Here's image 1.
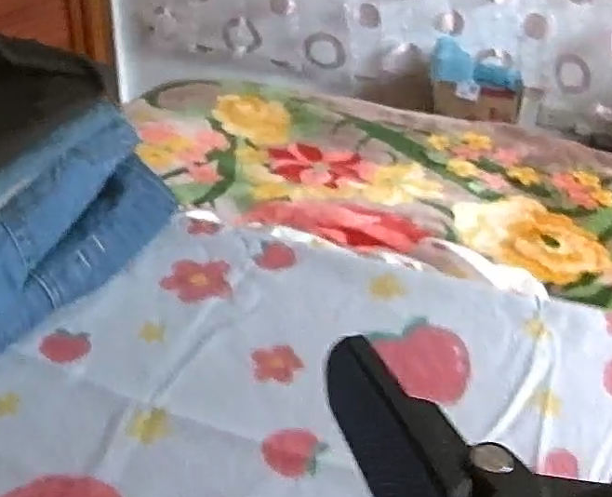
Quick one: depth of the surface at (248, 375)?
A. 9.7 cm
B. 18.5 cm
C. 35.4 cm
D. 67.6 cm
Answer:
C
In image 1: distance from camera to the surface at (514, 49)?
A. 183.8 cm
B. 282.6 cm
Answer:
A
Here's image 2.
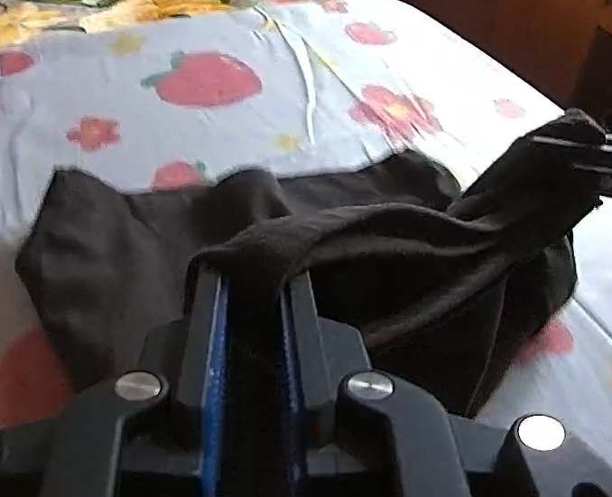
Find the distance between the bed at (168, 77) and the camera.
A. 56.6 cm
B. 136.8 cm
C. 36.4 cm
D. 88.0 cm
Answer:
C
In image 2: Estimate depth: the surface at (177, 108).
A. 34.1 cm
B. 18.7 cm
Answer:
A
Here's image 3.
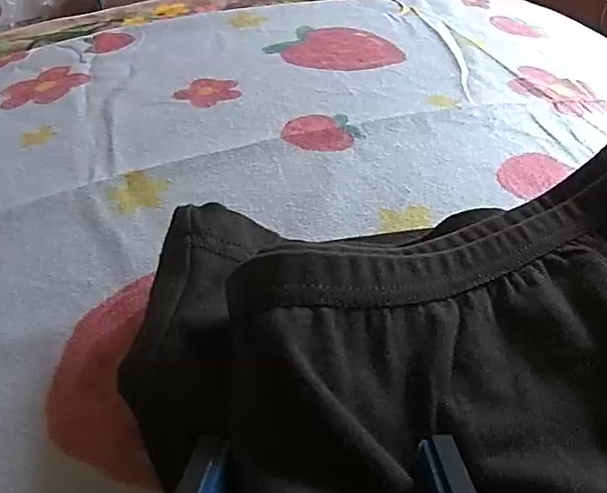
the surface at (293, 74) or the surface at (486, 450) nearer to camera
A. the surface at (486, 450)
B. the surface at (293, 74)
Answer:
A
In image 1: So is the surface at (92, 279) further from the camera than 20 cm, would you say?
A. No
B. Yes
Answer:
B
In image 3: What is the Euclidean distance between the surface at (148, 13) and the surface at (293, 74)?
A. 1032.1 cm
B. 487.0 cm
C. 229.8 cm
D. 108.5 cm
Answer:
D
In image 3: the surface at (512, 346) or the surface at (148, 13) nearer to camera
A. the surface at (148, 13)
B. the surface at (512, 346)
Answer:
B
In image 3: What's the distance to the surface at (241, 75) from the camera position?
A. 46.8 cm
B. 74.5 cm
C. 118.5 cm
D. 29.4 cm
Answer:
D
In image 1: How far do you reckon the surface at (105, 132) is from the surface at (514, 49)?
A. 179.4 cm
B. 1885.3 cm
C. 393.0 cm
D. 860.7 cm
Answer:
A
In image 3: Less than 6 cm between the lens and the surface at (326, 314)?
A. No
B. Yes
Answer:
A
